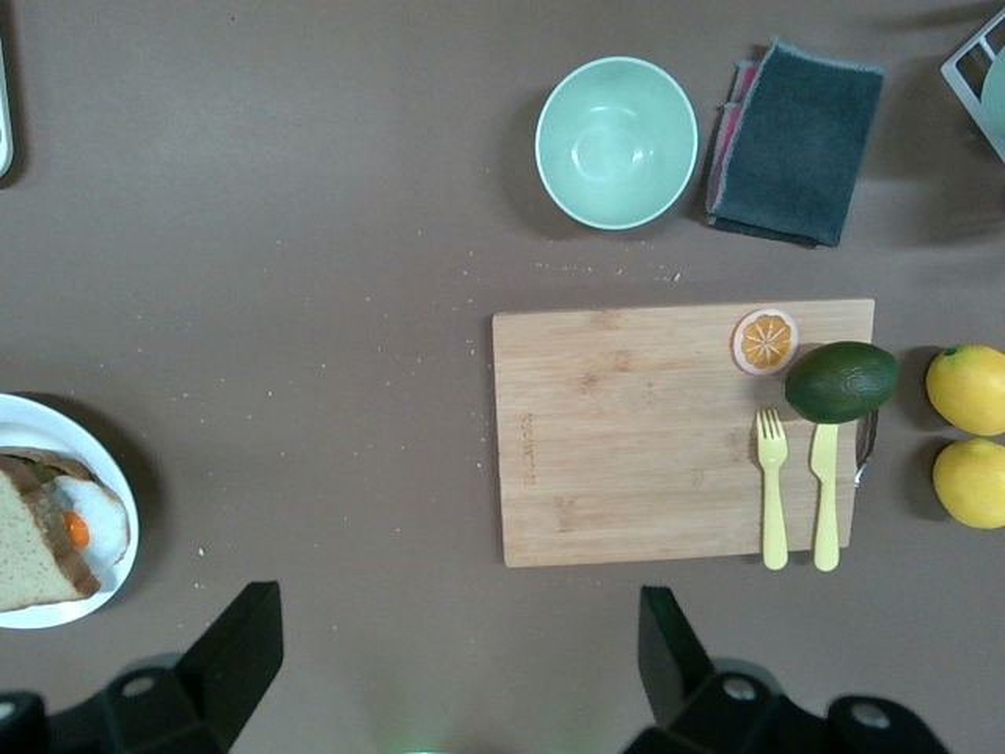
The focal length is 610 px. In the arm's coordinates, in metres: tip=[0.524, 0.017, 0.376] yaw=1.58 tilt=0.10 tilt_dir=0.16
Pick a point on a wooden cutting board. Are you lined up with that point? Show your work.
Wooden cutting board: at (625, 407)
Spot straight below the gripper: (482, 355)
Gap right in the image ~ 0.124 m
Gap up in the image ~ -0.046 m
Image right, in the arm's axes = (cos(yaw), sin(yaw)) = (cos(1.58), sin(1.58)) = (-0.009, 1.000)
Image up, in the arm's axes = (-sin(yaw), cos(yaw)) = (-1.000, -0.009)
Move = gap right * image right + gap up * image up = 0.124 * (-0.009, 1.000) + (-0.046) * (-1.000, -0.009) = (0.045, 0.124) m
Goal = tip + move = (0.524, 0.017) + (0.045, 0.124) = (0.569, 0.141) m
Length of the move = sqrt(0.045**2 + 0.124**2) = 0.132 m
Lined up (within 0.02 m)? 0.132 >= 0.02, so no
